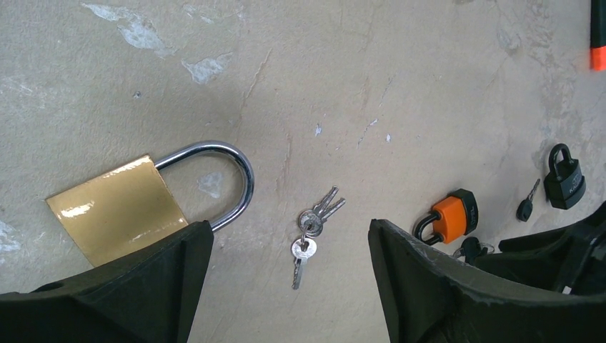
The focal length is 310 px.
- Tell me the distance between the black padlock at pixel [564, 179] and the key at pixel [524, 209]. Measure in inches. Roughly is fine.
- The distance is about 3 in.
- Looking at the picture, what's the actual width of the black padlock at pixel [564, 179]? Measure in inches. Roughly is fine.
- Probably around 2 in.
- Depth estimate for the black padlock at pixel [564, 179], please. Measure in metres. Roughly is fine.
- Around 0.40 m.
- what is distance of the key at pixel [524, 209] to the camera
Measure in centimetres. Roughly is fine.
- I'd estimate 40 cm.
